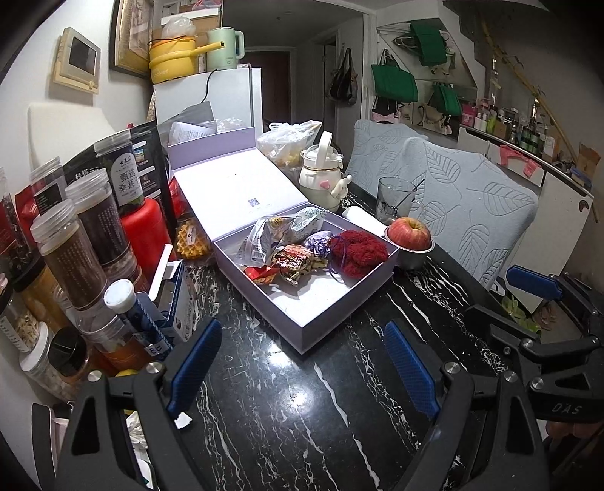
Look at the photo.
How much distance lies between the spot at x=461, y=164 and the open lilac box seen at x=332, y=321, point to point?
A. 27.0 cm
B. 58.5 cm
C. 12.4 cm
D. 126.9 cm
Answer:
B
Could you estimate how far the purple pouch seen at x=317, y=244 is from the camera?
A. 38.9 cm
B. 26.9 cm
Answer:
A
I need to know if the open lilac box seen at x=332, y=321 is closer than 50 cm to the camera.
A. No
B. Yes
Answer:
B
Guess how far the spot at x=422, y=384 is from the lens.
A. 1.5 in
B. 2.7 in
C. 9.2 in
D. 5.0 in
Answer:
B
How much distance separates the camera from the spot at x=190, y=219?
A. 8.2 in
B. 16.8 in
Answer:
B
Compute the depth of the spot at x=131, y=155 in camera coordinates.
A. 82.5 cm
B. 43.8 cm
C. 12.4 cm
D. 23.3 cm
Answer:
D
